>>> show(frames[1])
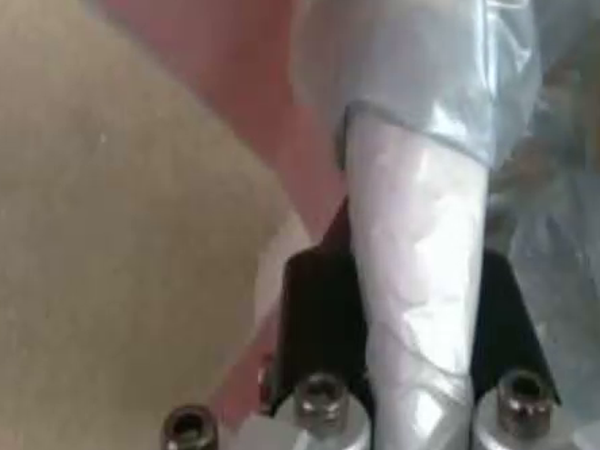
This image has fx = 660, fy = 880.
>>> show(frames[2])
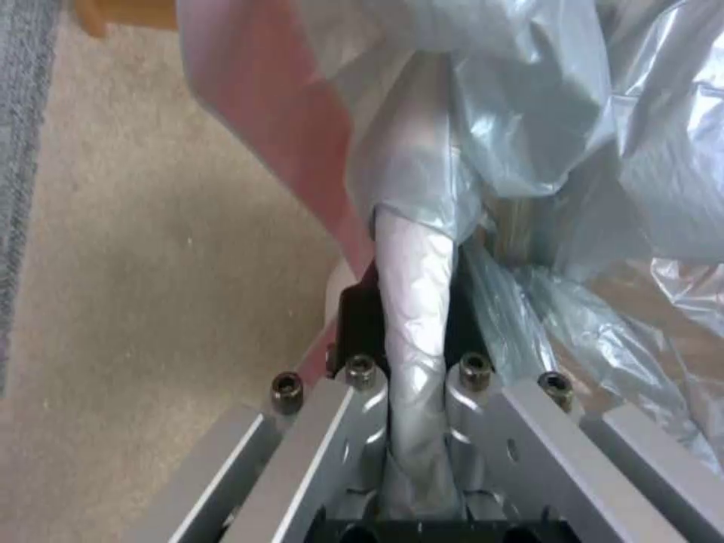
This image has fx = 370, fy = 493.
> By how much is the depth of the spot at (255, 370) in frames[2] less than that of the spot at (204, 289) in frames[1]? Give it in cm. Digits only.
6
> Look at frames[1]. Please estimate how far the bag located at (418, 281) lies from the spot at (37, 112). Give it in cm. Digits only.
36
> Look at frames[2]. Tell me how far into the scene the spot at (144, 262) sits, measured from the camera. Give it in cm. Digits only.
34
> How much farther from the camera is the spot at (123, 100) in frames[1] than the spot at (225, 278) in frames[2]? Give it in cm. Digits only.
6
